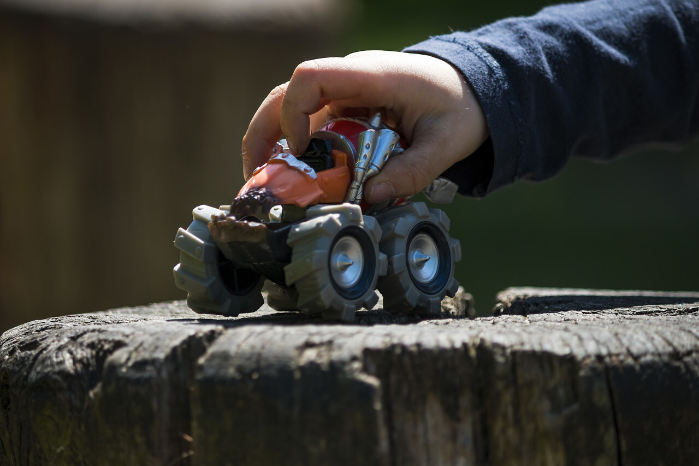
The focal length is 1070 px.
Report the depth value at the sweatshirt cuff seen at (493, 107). 37.8 cm
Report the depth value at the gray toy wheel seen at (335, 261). 31.7 cm
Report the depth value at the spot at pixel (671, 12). 43.6 cm
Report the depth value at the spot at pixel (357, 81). 34.9 cm
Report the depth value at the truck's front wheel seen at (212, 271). 33.5 cm
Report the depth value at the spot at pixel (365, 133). 34.7 cm
